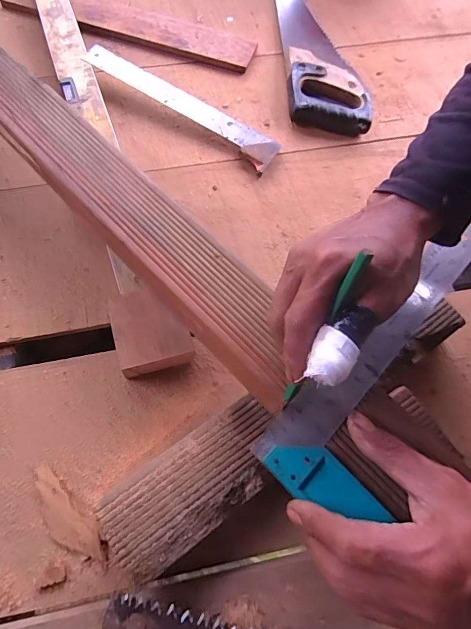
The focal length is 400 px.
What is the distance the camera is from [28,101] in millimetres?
393

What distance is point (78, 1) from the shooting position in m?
0.565

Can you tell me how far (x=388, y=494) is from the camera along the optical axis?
32.1cm

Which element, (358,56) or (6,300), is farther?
(358,56)

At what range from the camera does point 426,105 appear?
586 millimetres

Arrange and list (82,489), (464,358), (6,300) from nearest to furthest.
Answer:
(82,489)
(6,300)
(464,358)

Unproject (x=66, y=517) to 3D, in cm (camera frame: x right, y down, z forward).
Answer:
(-14.7, 16.9, 35.9)

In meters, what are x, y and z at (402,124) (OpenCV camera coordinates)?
(0.236, -0.277, 0.570)

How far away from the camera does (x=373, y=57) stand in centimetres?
60.9

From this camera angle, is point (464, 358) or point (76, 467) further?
point (464, 358)

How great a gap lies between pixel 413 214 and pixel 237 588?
0.321 meters

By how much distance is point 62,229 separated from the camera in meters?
0.447

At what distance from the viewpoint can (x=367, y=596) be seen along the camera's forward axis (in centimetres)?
27.2

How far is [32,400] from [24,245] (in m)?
0.174

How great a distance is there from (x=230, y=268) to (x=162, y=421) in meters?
0.160

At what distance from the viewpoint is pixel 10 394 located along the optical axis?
38.2 cm

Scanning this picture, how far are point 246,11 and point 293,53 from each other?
15.4cm

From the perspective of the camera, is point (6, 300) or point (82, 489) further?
point (6, 300)

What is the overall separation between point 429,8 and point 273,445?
79.5 cm

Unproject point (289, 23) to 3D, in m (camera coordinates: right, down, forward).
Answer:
(0.092, -0.499, 0.633)

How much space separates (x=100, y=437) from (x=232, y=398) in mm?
130

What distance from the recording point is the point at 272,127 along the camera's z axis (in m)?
0.538

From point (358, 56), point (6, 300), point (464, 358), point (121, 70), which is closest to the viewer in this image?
point (6, 300)
